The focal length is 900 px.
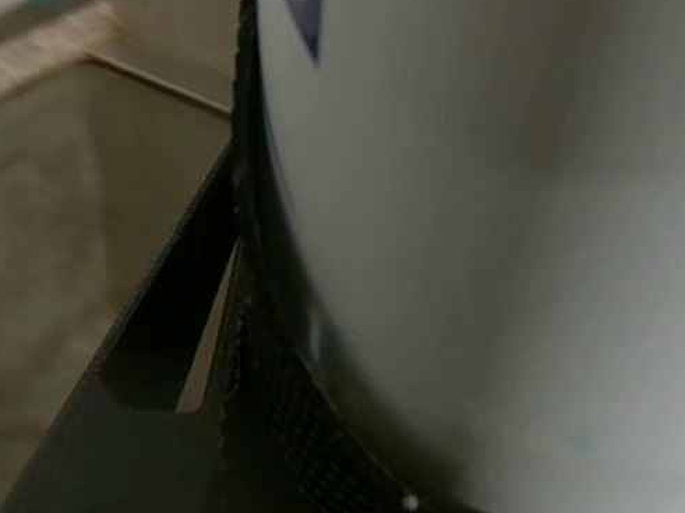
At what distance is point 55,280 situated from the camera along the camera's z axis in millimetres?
966

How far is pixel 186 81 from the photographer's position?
0.796 metres

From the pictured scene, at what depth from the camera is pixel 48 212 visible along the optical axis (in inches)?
36.30

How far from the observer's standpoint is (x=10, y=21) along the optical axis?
2.609ft

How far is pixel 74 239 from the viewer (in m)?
0.974

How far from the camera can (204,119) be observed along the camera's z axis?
2.576 ft
